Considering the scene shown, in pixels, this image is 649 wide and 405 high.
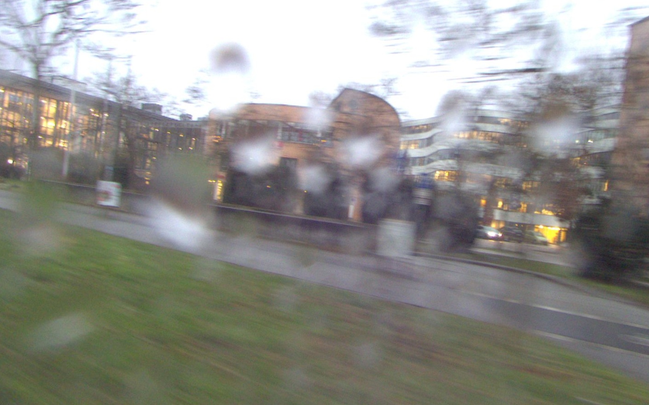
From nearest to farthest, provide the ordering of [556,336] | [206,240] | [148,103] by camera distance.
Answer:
[556,336] → [206,240] → [148,103]

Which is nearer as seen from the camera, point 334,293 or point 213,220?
point 334,293

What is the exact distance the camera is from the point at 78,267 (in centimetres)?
718

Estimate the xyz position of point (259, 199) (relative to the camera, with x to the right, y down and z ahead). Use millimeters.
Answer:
(-3519, -136, 25528)

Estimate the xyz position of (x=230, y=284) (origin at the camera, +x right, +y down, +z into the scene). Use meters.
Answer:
(-1.50, 1.28, 7.41)

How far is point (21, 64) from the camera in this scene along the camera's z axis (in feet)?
41.5

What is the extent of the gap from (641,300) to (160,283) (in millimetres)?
10297

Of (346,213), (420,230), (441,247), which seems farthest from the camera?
(346,213)

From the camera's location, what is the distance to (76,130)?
28.4m

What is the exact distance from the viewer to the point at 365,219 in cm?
2158

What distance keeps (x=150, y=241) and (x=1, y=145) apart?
36.5 metres

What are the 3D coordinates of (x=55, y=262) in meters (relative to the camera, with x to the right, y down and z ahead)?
(-4.19, 0.92, 7.54)

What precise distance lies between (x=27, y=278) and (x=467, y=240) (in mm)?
14209

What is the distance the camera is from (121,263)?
8222 millimetres

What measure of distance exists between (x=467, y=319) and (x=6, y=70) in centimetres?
1287

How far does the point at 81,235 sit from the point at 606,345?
425 inches

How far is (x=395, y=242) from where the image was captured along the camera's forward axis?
10560 mm

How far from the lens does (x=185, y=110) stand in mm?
29944

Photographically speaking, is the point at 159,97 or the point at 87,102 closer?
the point at 87,102

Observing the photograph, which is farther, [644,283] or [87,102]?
[87,102]

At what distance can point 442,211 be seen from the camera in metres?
17.0

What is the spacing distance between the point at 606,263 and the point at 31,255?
45.4 feet

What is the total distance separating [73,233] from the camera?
1109 cm
